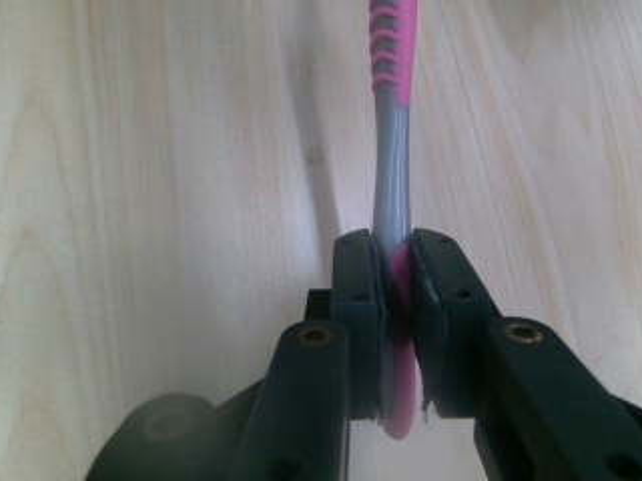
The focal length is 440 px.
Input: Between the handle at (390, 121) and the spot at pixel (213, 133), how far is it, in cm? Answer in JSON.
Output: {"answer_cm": 7.2}
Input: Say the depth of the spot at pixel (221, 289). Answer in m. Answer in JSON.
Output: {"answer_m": 0.127}
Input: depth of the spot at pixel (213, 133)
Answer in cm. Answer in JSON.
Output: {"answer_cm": 13.7}
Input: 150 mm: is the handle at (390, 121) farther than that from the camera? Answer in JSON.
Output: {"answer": false}
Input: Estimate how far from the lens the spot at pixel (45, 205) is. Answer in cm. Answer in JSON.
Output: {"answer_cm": 12.3}
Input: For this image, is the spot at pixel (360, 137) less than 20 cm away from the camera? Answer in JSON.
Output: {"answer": true}
